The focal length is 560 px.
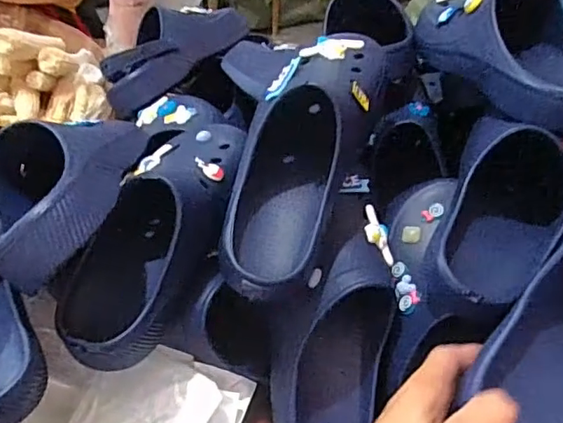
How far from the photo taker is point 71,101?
31.73 inches

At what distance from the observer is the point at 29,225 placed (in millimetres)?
392

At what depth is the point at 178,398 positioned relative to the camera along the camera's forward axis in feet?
1.687

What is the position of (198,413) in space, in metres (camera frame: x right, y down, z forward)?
(-0.076, 0.185, 0.510)

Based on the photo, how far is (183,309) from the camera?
1.618 feet

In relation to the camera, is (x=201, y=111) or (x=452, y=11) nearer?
(x=452, y=11)

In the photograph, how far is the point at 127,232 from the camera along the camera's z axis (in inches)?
21.00

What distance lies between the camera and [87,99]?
81.5 cm

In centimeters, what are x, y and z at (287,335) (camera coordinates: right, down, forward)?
(0.6, 11.4, 50.9)

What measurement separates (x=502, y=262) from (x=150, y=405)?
33.9 centimetres

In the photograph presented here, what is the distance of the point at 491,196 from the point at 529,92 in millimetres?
135

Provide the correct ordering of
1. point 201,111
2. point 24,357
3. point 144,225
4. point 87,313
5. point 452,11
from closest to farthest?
point 24,357 < point 87,313 < point 144,225 < point 452,11 < point 201,111

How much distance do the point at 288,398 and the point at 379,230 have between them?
17.6 centimetres

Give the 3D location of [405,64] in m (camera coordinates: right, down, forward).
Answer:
(0.158, -0.187, 0.706)

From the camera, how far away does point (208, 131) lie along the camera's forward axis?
1.919 feet

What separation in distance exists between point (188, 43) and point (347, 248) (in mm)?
466

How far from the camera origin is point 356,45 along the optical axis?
576mm

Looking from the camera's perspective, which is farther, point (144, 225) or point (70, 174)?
point (144, 225)

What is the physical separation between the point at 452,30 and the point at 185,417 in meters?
0.484

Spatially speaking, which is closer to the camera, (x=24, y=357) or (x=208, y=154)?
(x=24, y=357)

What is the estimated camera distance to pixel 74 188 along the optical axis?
0.425 metres

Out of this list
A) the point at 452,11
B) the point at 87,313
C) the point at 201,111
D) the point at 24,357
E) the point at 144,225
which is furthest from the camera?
the point at 201,111
